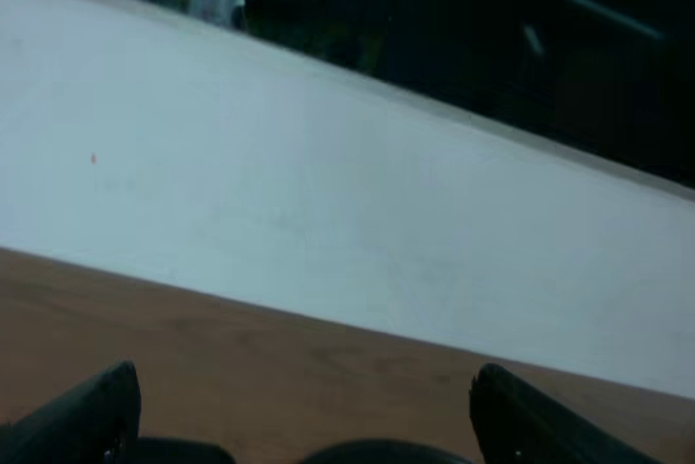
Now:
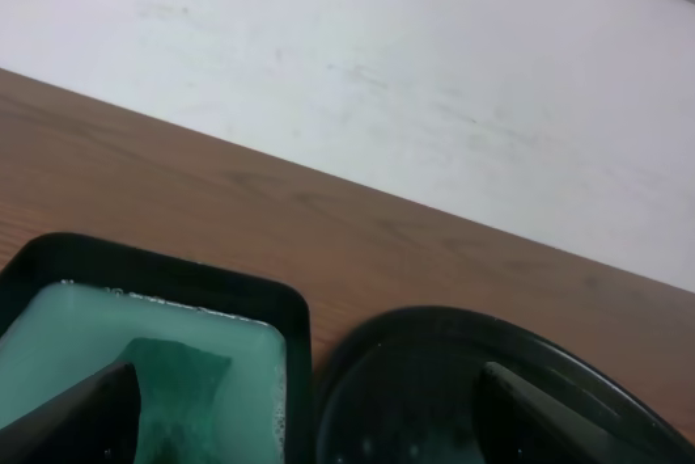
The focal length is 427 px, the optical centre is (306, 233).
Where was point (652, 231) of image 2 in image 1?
[555, 328]
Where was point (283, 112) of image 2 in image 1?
[219, 257]
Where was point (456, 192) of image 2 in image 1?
[381, 312]
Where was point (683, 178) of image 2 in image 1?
[568, 283]
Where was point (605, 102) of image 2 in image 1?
[491, 229]
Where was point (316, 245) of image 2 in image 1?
[251, 388]
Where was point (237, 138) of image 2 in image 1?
[178, 282]
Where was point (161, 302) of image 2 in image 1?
out of view
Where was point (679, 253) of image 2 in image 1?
[582, 345]
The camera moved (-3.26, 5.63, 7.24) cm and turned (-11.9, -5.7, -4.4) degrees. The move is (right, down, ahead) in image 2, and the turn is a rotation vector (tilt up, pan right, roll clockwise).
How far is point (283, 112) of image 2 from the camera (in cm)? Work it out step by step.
In image 1: (219, 257)
Lens distortion: small
Without the rotation = (219, 257) rotated by (11.9, 5.7, 4.4) degrees = (264, 163)
Parallax in y = 163 - 112 = 51 px
Pixels from centre = 163 - 233 = -70 px
Depth = (focal length * move down - pixels from centre * move ahead) / parallax = (427 * 5.63 - (-70) * 7.24) / 51 = (2404.01 - (-506.8)) / 51 = 2910.81 / 51 = 57.1 cm
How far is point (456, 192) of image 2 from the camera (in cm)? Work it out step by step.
In image 1: (381, 312)
Lens distortion: small
Without the rotation = (381, 312) rotated by (11.9, 5.7, 4.4) degrees = (421, 230)
Parallax in y = 230 - 192 = 38 px
Pixels from centre = 230 - 233 = -3 px
Depth = (focal length * move down - pixels from centre * move ahead) / parallax = (427 * 5.63 - (-3) * 7.24) / 38 = (2404.01 - (-21.72)) / 38 = 2425.73 / 38 = 63.8 cm
